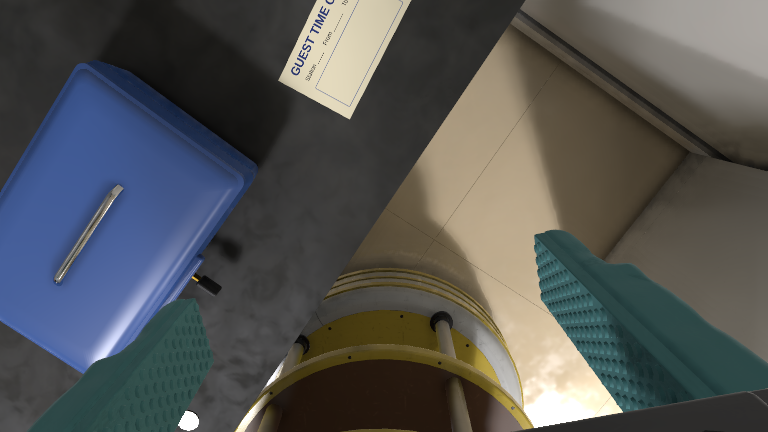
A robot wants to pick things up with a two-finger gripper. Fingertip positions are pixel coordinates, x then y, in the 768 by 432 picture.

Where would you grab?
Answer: [[72, 226], [102, 247]]

